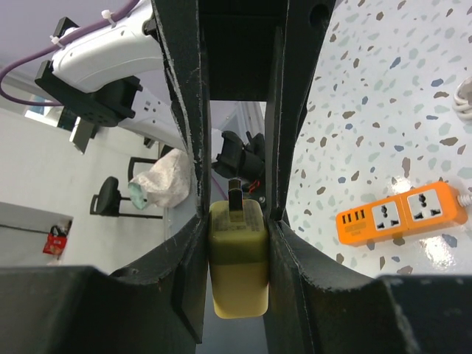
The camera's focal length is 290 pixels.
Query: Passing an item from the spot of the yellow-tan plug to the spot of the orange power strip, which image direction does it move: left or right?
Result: Right
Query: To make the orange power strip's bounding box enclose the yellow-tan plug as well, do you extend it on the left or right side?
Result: Left
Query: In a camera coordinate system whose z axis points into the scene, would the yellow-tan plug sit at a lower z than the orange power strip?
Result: Yes
